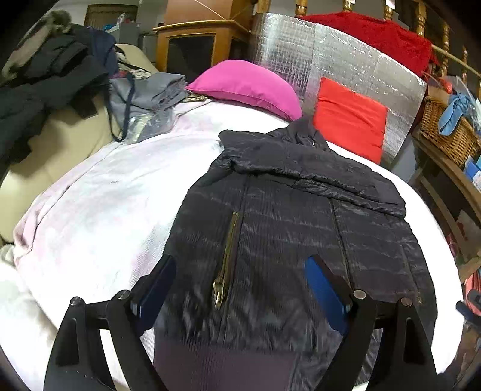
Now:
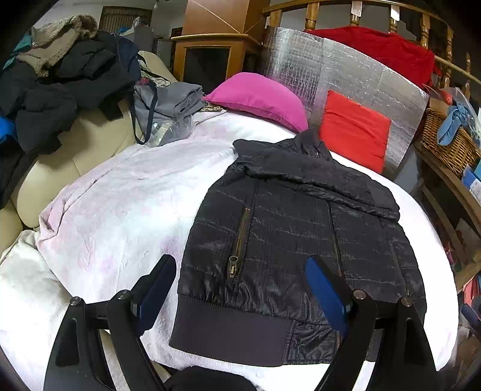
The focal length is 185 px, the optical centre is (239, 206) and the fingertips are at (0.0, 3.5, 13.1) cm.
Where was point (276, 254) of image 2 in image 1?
[272, 272]
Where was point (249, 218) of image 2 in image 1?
[237, 226]
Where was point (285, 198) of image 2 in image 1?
[280, 198]
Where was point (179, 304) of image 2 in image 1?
[155, 342]
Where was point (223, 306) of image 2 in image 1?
[209, 344]
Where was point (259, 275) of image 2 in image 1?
[252, 302]
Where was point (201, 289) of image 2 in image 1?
[180, 324]
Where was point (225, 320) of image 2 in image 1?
[213, 361]
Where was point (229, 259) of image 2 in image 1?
[214, 283]
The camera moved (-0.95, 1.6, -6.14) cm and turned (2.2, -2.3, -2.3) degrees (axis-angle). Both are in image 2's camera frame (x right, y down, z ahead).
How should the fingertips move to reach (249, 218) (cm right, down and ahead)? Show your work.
Same point in image 1: (237, 226)
Lens distortion: small
Without the rotation = (237, 226) rotated by (-2.2, 2.3, 2.3) degrees = (243, 233)
Shift in y = 233 − 218 = 15 px
Pixels from centre = 233 − 206 = 27 px
Depth = (focal length × move down − pixels from centre × move ahead) ÷ shift = (185 × 1.6 − 27 × (-6.14)) ÷ 15 = (296 − (-165.78)) ÷ 15 = 461.78 ÷ 15 = 30.8 cm
Right of the camera ≈ 1.5 cm
Down from the camera ≈ 2.0 cm
Offset = (right, down, depth) − fingertips = (1.5, 2.0, 30.8) − (0.0, 3.5, 13.1) = (1.5, -1.5, 17.7) cm
Between the fingers? no
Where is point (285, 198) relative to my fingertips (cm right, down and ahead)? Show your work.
Same point in image 1: (280, 198)
Lens distortion: small
Without the rotation = (280, 198) rotated by (-2.2, 2.3, 2.3) degrees = (288, 207)
Shift in y = 207 − 198 = 9 px, too small to triangulate
Depth ≈ 37.1 cm
Right of the camera = (x − centre x) × depth ÷ focal length = (285 − 239) × 37.1 ÷ 185 = 9.2 cm
Down from the camera = (y − centre y) × depth ÷ focal length = (198 − 206) × 37.1 ÷ 185 = -1.6 cm
Offset = (right, down, depth) − fingertips = (9.2, -1.6, 37.1) − (0.0, 3.5, 13.1) = (9.2, -5.1, 24.0) cm
Between the fingers? no
